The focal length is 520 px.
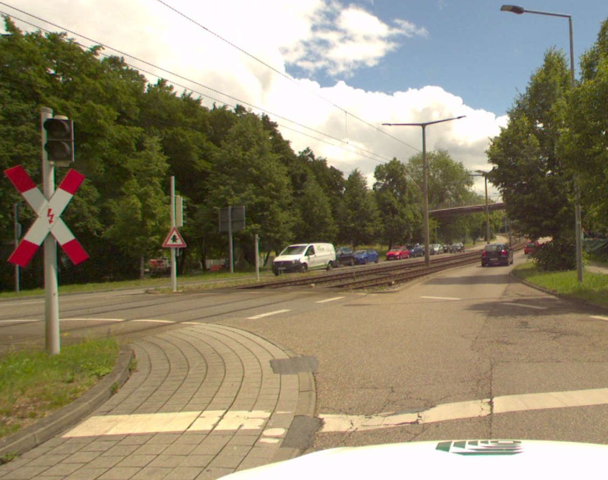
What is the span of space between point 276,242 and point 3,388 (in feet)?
113

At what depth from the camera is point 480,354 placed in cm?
696

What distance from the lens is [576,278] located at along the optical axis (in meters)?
14.8

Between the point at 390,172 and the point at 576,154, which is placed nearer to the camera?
the point at 576,154

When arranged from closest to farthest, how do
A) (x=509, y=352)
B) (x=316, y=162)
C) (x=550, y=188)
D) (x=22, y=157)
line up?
(x=509, y=352) → (x=550, y=188) → (x=22, y=157) → (x=316, y=162)

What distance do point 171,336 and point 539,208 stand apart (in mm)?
15442

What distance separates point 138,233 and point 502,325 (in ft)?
83.2

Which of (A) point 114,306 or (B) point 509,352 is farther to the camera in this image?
(A) point 114,306

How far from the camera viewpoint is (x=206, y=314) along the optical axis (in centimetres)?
1320

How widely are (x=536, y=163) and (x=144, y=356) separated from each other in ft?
55.3

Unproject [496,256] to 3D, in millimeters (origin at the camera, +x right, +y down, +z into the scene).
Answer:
(11316, 996, 29530)

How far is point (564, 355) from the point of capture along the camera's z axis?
6.40m

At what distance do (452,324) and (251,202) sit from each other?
2982 cm

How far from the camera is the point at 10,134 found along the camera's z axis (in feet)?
104

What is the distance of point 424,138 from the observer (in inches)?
1463

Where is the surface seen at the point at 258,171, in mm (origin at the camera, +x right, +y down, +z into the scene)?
(-2630, -4658, 39136)

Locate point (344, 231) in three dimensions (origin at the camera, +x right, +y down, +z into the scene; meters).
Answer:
(4.52, -0.91, 55.90)

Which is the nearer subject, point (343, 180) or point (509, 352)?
point (509, 352)

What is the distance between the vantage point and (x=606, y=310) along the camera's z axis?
33.1 feet

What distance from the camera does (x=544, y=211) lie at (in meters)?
19.8

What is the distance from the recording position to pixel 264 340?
28.8ft

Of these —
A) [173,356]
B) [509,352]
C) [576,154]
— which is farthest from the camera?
[576,154]

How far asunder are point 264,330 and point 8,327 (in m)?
6.24
